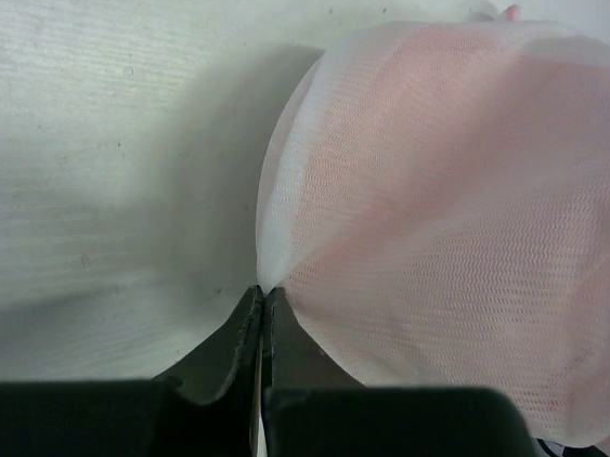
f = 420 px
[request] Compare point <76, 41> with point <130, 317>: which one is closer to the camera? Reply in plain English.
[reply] I'd say point <76, 41>.
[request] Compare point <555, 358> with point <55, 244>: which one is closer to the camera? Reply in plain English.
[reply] I'd say point <555, 358>.
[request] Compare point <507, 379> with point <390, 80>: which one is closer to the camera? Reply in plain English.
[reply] I'd say point <507, 379>.
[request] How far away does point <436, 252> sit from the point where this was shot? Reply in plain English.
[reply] I'd say 13.0 cm.
